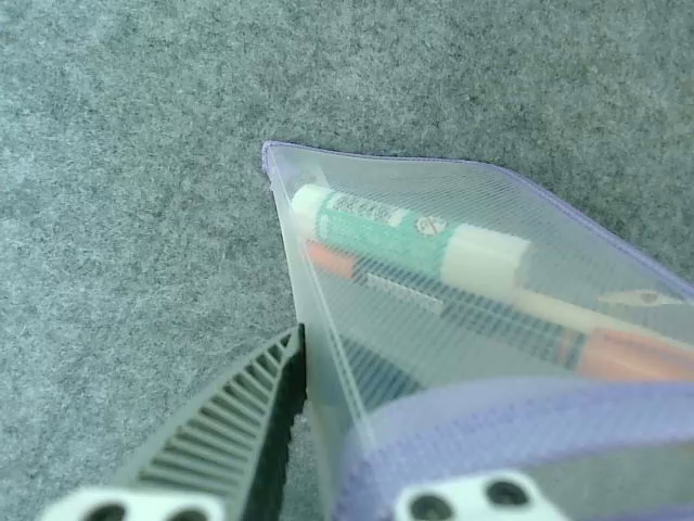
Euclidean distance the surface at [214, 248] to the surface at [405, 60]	14 centimetres
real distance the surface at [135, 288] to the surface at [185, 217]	4 centimetres
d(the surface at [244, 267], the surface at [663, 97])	26 centimetres
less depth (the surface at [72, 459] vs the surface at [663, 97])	the surface at [72, 459]
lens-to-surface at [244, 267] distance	26 centimetres
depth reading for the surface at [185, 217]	25 centimetres
